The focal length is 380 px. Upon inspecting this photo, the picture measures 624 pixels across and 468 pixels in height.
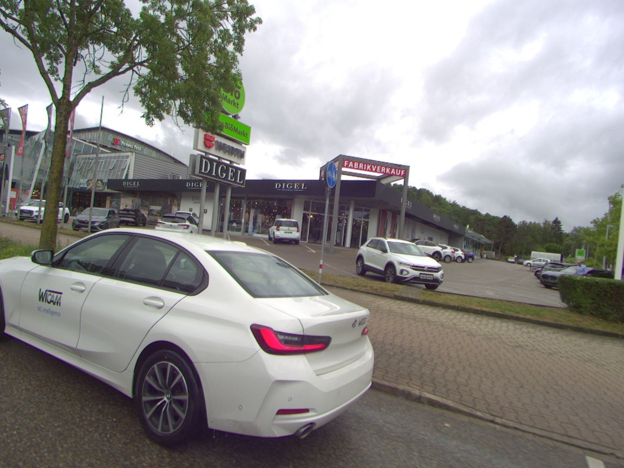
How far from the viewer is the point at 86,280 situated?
11.0ft

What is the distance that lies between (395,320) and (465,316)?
270 centimetres

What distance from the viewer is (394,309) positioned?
9.27 m

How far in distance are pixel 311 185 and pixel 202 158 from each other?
12189 mm

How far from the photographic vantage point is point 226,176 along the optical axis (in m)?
17.6

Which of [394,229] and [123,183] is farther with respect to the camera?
[123,183]

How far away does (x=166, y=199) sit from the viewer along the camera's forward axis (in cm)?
3811

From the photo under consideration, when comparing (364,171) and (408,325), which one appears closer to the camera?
(408,325)

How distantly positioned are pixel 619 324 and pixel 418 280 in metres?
5.40

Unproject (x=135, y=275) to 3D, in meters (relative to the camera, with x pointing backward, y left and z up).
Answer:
(-3.11, 1.46, -0.33)

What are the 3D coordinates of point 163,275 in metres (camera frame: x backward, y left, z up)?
(-3.45, 1.35, -0.36)

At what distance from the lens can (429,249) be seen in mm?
31090

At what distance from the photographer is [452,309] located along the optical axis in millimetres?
10329

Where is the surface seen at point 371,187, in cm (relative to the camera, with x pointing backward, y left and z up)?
(-2527, -388, 290)

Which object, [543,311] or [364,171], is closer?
[543,311]

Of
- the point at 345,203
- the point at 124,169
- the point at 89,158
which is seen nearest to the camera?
the point at 345,203

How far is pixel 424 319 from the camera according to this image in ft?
28.1

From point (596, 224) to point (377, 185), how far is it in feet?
173

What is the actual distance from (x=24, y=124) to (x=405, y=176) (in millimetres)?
24148

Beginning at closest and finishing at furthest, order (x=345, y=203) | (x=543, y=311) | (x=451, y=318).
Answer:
(x=451, y=318), (x=543, y=311), (x=345, y=203)

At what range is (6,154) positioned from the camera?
79.7 feet

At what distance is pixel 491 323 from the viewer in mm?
9392

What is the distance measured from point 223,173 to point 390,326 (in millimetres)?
12156
